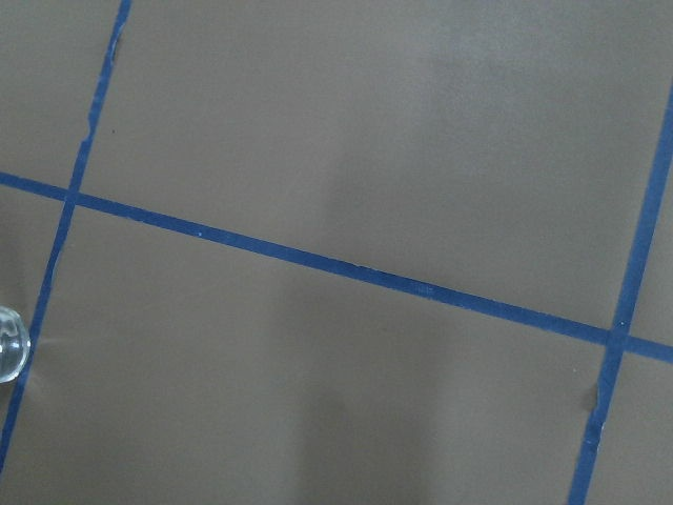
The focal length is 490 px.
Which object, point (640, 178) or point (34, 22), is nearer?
point (640, 178)

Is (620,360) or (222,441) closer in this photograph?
(620,360)

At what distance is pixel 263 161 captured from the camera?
352mm

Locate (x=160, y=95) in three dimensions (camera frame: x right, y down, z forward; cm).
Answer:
(-13.5, -11.9, 37.1)

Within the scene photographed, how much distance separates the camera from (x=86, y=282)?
0.37 metres

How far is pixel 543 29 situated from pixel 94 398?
41.2 cm

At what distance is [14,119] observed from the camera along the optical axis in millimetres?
394

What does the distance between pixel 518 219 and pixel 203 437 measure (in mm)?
265

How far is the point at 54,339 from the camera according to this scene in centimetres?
37.4

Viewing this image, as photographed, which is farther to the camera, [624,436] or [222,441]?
[222,441]

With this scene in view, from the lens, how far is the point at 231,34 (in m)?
0.36

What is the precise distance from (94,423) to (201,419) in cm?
8.6

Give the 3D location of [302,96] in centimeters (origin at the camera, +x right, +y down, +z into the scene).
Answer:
(-2.5, -11.1, 34.9)

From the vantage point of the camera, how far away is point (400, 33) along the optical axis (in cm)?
33.9

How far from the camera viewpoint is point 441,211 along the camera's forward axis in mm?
326

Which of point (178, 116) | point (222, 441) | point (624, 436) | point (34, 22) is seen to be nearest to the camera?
point (624, 436)

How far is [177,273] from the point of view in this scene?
0.36 metres

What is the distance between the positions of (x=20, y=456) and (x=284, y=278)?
25.1 centimetres

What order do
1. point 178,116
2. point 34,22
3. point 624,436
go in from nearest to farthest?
1. point 624,436
2. point 178,116
3. point 34,22

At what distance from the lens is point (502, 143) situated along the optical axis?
322 mm

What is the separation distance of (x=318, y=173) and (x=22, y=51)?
0.27 metres

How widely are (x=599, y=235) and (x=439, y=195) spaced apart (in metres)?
0.10

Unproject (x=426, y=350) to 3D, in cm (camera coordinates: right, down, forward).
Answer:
(5.9, 6.6, 32.2)
